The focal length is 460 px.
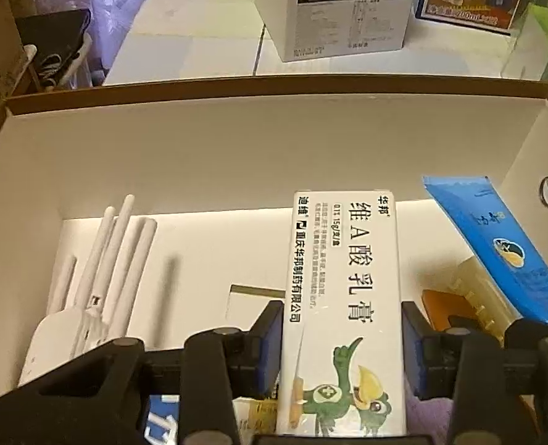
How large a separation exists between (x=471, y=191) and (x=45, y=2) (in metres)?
1.649

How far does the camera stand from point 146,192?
0.304 meters

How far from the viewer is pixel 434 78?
24.1 cm

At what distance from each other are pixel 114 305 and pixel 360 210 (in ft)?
0.638

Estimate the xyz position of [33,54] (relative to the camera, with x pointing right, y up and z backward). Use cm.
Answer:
(-66.2, 43.2, -105.7)

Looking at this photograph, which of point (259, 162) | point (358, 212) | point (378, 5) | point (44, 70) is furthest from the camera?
point (44, 70)

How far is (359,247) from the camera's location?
15.2cm

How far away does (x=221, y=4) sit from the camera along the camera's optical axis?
1.626 feet

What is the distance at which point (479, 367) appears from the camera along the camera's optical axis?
0.081 m

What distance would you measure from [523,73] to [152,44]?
0.381 metres

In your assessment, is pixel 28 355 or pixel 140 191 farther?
pixel 140 191

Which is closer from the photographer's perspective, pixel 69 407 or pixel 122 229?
pixel 69 407

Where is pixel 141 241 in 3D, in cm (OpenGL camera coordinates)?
(-9.3, -1.3, -31.1)

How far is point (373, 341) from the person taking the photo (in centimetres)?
13.5

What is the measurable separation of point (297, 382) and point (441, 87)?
0.627 feet

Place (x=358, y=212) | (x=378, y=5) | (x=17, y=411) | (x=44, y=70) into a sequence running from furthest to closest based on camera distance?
1. (x=44, y=70)
2. (x=378, y=5)
3. (x=358, y=212)
4. (x=17, y=411)

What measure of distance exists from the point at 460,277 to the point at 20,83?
1121mm

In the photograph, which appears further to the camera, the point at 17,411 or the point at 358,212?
the point at 358,212

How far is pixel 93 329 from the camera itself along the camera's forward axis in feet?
0.757

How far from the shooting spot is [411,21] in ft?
1.595

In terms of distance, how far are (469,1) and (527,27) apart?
0.397ft

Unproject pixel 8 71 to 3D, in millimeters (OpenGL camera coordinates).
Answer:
(-651, 342, -930)

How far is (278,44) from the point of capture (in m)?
0.437
